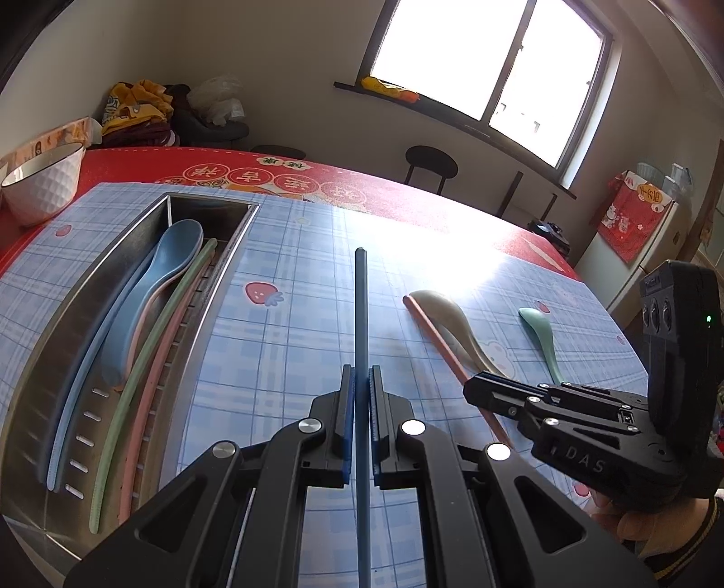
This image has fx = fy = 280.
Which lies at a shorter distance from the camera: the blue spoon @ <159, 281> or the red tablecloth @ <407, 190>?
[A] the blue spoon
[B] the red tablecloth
A

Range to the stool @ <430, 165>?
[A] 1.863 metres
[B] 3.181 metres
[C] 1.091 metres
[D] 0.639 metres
C

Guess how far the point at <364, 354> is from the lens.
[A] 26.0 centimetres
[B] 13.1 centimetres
B

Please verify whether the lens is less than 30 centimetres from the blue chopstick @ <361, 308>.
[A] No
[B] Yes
B

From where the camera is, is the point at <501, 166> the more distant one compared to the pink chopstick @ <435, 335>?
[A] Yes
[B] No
A

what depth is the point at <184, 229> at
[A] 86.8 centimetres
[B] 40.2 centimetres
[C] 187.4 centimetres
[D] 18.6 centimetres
D

